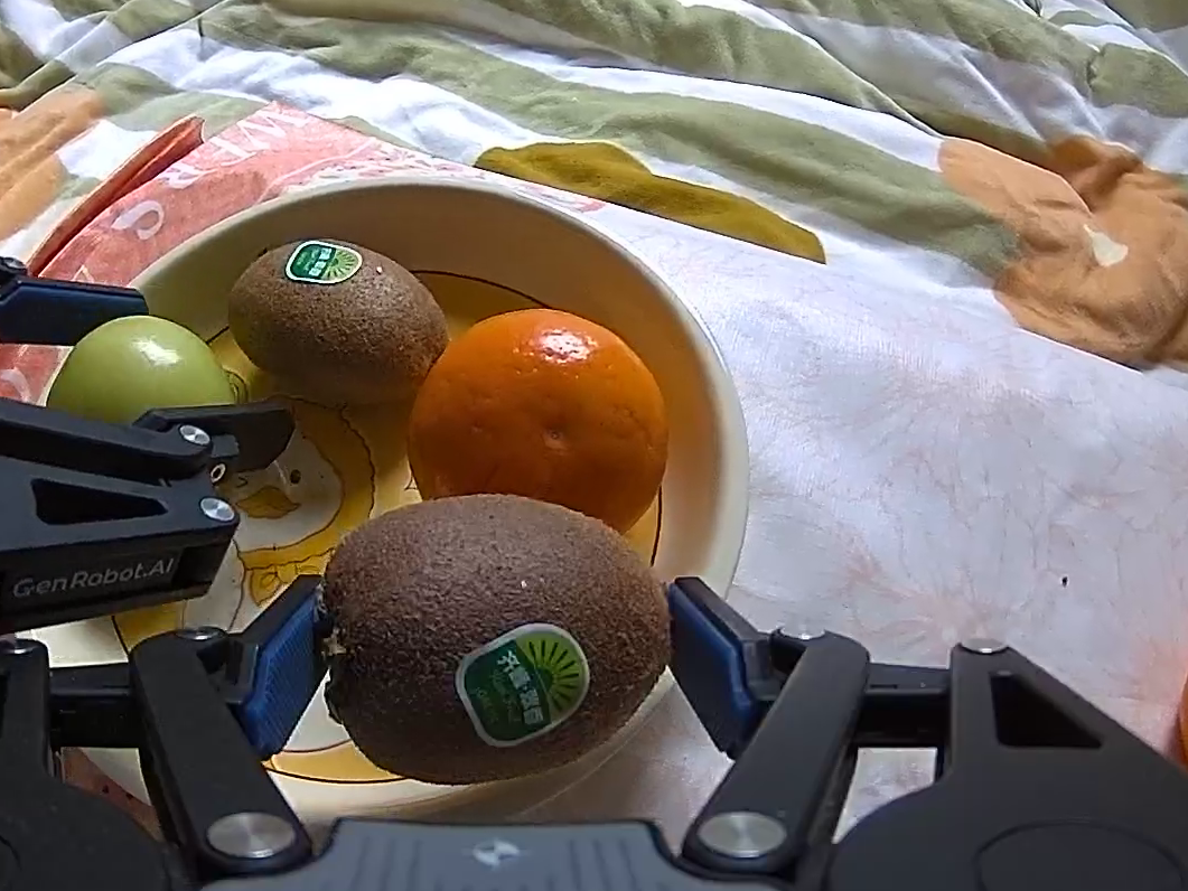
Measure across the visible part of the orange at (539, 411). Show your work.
True span ≈ 5.9 cm
Edges: (419, 392), (667, 433)
Span in pixels = √((667 − 419)² + (433 − 392)²) = 251 px
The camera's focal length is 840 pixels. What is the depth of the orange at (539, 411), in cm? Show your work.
Depth = focal length × true span ÷ span in pixels = 840 × 5.9 ÷ 251 = 19.7 cm
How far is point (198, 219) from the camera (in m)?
0.314
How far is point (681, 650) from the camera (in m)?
0.122
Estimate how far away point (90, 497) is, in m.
0.131
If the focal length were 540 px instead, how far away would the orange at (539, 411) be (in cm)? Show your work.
Depth = focal length × true span ÷ span in pixels = 540 × 5.9 ÷ 251 = 12.7 cm
